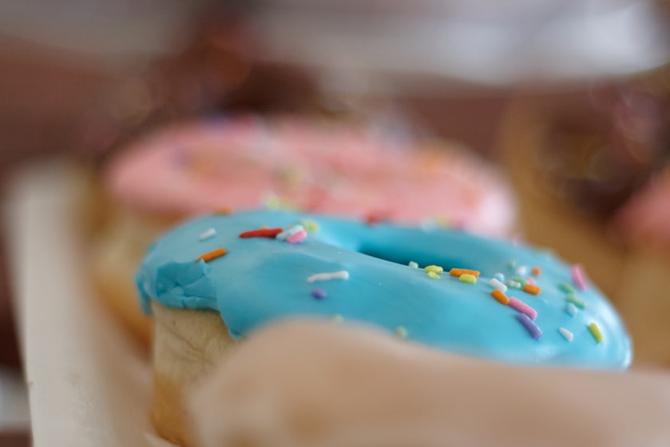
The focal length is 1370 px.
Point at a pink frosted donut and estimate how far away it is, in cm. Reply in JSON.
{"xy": [309, 173], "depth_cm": 31.9}
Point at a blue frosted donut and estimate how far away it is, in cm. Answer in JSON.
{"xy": [388, 286], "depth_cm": 21.8}
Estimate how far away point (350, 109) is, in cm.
38.7
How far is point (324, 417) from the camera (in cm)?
18.3
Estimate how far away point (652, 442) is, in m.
0.184
